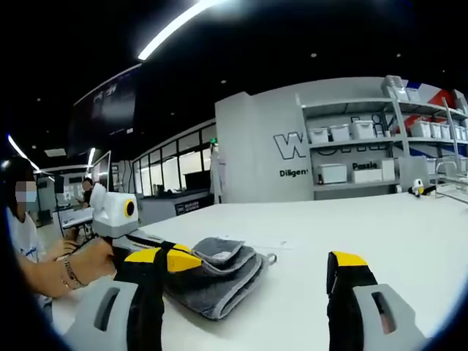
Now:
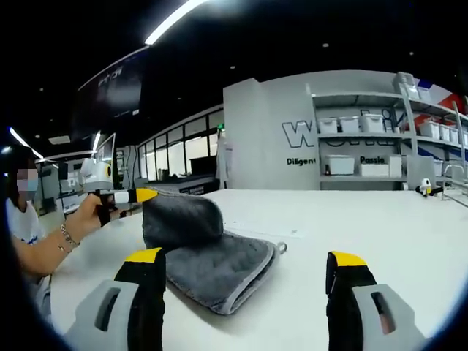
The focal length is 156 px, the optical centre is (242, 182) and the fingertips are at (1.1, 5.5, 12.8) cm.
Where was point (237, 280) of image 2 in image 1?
[226, 288]
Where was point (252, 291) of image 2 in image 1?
[240, 298]
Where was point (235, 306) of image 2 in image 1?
[225, 312]
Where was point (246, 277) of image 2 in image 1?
[234, 285]
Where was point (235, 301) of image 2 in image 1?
[224, 307]
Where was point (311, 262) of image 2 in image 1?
[301, 271]
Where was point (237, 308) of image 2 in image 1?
[226, 314]
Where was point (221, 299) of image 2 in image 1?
[211, 305]
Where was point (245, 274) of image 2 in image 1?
[233, 283]
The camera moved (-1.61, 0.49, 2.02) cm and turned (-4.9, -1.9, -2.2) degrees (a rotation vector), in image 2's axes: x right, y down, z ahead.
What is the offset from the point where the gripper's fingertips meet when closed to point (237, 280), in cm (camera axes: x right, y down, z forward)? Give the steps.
Match in image 1: (226, 288)
Lens distortion: too large to triangulate
Depth ≈ 17.7 cm
Right of the camera ≈ -0.7 cm
Down from the camera ≈ 13.0 cm
From the fingertips = (right, down, depth) - fingertips = (-0.7, 13.0, 17.7) - (1.1, 5.5, 12.8) = (-1.8, 7.5, 4.9) cm
Between the fingers? no
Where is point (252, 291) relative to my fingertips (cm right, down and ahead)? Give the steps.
Match in image 1: (240, 298)
Lens distortion: too large to triangulate
Depth ≈ 17.1 cm
Right of the camera ≈ 1.3 cm
Down from the camera ≈ 14.6 cm
From the fingertips = (right, down, depth) - fingertips = (1.3, 14.6, 17.1) - (1.1, 5.5, 12.8) = (0.2, 9.1, 4.3) cm
Between the fingers? no
